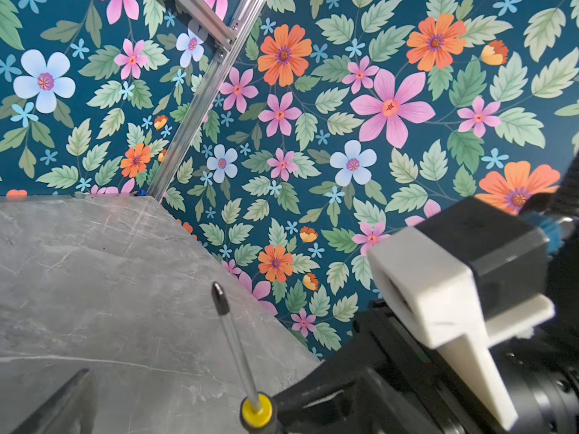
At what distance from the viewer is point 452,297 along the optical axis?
0.106 m

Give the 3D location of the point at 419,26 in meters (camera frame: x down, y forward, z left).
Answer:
(-0.322, 0.588, -0.225)

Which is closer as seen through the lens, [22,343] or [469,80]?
[22,343]

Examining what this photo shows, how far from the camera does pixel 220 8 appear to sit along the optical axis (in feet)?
1.894

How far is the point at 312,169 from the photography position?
65.3cm

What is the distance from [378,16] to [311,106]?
18.6 centimetres

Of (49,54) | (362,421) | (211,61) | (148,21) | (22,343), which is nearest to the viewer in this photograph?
(362,421)

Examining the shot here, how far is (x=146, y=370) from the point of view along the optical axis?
1.072ft

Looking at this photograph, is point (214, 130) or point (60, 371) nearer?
point (60, 371)

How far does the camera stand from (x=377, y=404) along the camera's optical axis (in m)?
0.086

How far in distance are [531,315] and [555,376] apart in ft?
0.249

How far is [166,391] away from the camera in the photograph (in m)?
0.325

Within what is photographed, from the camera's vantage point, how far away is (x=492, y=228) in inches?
4.54

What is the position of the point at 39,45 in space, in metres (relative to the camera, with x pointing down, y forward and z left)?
(-0.221, 0.332, 0.340)

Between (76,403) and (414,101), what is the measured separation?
0.652 m

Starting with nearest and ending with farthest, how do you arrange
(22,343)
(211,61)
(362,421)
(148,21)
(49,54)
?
(362,421), (22,343), (49,54), (148,21), (211,61)

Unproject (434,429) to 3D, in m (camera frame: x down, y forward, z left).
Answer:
(0.046, 0.074, -0.032)

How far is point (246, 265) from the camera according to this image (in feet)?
2.319

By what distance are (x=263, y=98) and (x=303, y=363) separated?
0.531m

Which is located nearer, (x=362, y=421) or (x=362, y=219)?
(x=362, y=421)

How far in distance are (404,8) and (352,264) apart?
0.465 metres

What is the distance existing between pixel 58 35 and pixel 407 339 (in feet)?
1.697

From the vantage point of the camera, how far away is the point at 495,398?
131 mm
